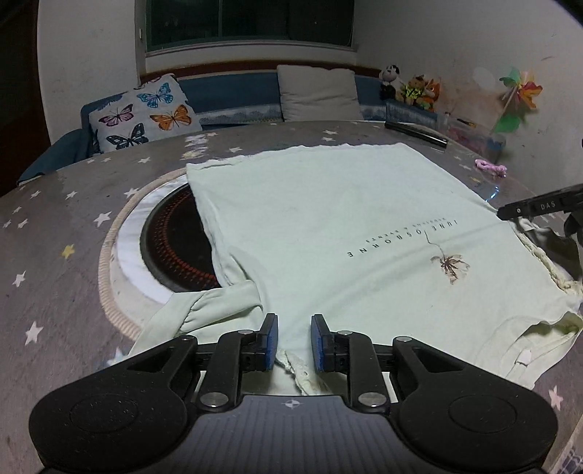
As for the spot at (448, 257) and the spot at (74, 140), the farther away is the spot at (74, 140).
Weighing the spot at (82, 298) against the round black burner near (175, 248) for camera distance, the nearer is the spot at (82, 298).
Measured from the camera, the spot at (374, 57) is 2022mm away.
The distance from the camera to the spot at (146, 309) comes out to 180mm.
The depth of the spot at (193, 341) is 94mm.
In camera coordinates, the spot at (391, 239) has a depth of 249mm.
